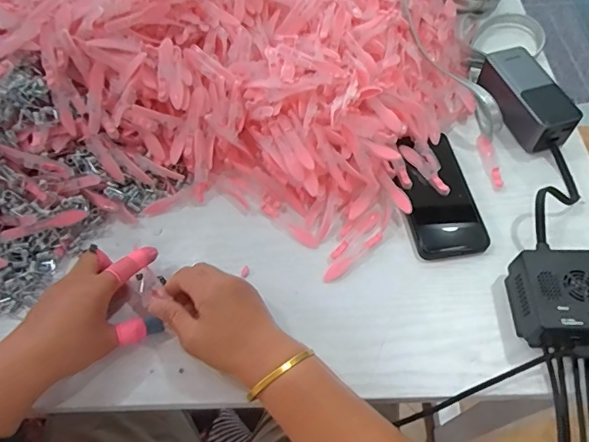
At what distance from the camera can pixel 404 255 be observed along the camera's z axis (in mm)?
471

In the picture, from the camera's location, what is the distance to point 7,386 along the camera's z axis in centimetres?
35.8

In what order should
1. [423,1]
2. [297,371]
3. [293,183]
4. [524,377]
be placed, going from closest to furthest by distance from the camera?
[297,371], [524,377], [293,183], [423,1]

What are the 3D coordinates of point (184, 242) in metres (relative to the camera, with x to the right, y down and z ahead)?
(-0.115, 0.022, 0.482)

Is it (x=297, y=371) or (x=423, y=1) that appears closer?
(x=297, y=371)

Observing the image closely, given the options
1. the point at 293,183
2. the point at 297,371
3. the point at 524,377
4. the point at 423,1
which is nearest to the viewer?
the point at 297,371

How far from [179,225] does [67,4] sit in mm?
274

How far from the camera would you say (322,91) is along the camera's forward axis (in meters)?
0.523

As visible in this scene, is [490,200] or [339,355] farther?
[490,200]

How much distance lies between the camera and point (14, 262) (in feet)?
1.466

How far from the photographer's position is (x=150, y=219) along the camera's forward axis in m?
0.502

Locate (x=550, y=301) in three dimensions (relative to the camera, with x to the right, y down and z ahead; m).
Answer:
(0.220, 0.069, 0.389)

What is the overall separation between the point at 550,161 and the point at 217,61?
0.410 m

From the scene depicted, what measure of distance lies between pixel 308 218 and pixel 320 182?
41 mm

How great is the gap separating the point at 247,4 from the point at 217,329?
1.525ft

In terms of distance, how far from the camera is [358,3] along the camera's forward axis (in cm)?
63.0

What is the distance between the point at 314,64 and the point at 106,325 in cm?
35.5

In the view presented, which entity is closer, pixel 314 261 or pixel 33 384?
pixel 33 384

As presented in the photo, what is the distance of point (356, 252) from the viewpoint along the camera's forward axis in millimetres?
471

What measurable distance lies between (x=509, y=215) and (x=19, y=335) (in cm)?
47.7

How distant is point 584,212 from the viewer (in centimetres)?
49.2

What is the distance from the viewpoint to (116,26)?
1.682ft

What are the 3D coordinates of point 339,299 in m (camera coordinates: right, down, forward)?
(0.044, 0.077, 0.447)
